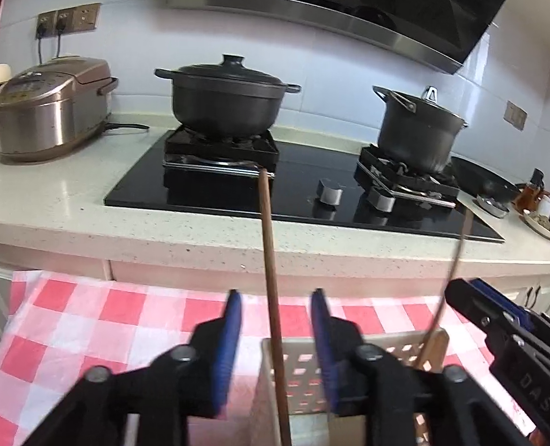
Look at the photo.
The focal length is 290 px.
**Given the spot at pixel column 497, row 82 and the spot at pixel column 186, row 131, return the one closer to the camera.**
The spot at pixel column 186, row 131.

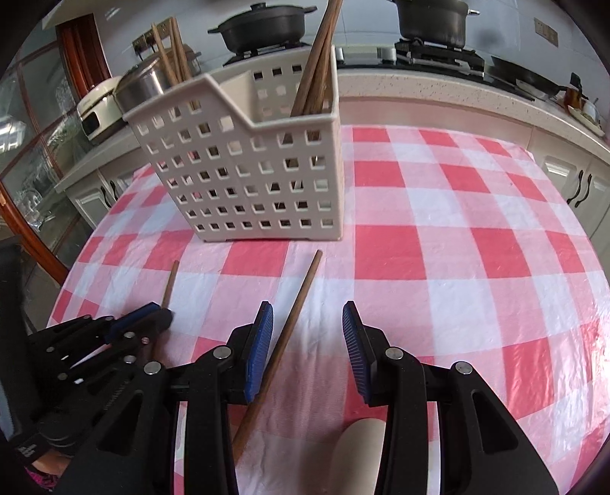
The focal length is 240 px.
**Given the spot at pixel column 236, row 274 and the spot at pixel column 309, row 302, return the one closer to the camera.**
The spot at pixel column 309, row 302.

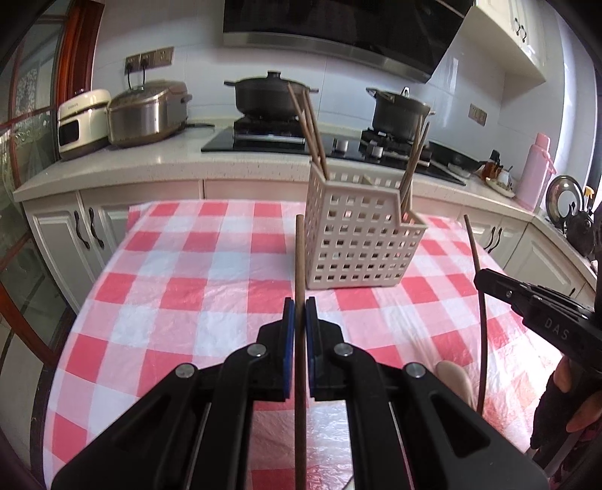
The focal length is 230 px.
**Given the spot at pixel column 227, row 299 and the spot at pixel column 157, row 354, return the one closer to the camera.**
The spot at pixel column 157, row 354.

